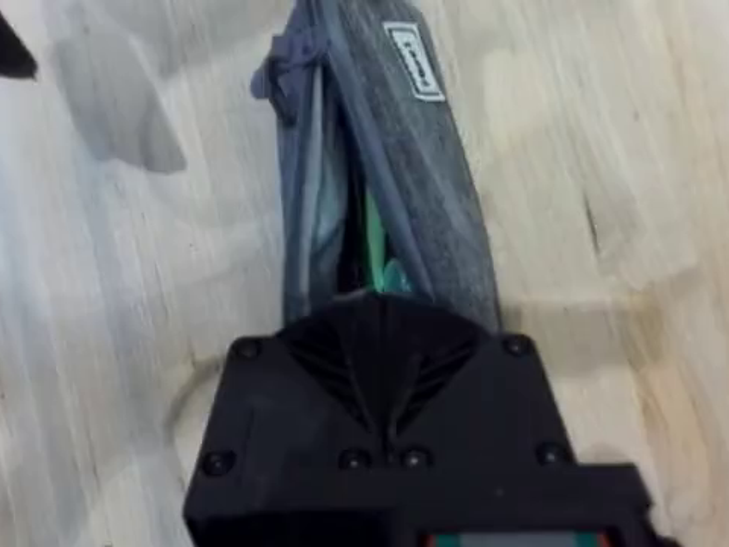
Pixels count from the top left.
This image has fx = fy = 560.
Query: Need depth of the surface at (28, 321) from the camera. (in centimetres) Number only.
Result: 29.4
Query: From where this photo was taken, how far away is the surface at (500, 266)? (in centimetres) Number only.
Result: 27.4
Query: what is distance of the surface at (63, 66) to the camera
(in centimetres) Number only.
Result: 29.4
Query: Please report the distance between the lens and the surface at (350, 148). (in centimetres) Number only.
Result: 21.4
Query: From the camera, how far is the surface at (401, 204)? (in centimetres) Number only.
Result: 20.9
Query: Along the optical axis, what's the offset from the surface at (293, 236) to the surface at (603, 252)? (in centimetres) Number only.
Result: 6.2
